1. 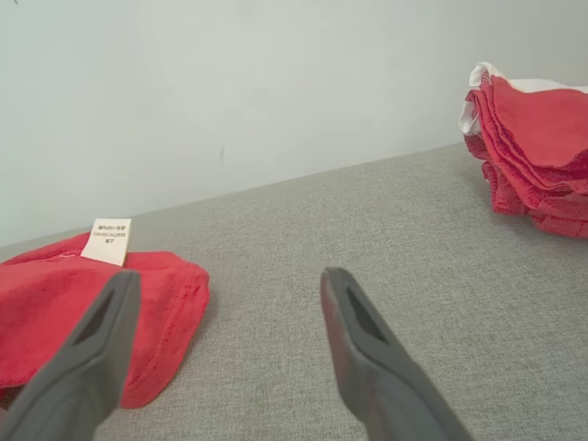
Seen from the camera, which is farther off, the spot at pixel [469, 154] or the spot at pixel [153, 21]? The spot at pixel [153, 21]
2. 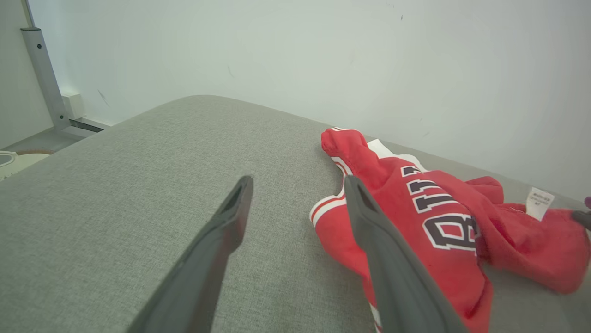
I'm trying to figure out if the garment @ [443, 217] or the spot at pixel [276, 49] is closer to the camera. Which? The garment @ [443, 217]
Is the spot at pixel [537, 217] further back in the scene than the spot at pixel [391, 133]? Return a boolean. False
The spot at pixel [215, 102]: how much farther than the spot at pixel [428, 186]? Roughly 28.1 cm
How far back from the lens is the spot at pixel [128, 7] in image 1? Roughly 54.3 cm
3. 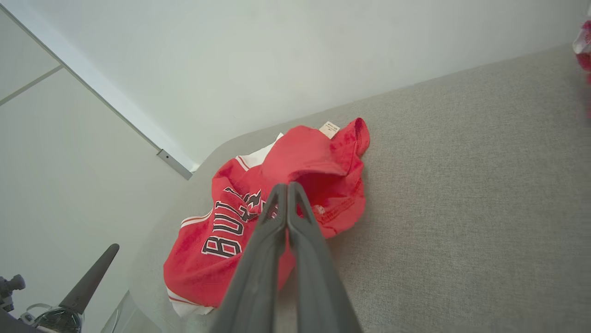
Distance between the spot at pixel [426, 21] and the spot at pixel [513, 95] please Roughly 27.8 cm
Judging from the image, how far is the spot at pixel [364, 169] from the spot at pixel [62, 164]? Roughly 119.8 cm
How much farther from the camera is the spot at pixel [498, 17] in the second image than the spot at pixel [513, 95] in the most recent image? 21.0 cm
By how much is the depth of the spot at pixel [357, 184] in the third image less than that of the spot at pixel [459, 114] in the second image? 31.5 cm
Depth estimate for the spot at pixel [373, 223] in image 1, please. Roughly 33.5 cm
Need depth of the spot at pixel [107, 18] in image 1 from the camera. Roughly 54.7 cm
